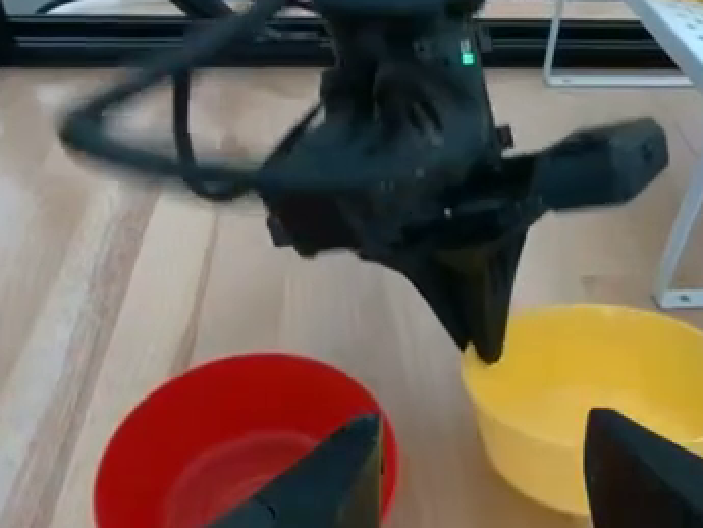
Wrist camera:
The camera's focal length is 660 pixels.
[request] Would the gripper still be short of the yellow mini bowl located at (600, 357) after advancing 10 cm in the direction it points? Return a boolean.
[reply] true
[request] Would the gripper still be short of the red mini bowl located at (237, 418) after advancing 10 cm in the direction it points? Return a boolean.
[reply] true
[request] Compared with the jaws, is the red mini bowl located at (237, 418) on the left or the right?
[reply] left
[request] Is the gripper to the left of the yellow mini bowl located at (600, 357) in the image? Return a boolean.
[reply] true
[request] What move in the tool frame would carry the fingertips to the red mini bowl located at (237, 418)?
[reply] left 9.5 cm, down 9.6 cm, forward 18.2 cm
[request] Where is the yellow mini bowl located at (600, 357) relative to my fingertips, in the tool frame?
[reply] right 8.1 cm, down 7.5 cm, forward 20.6 cm
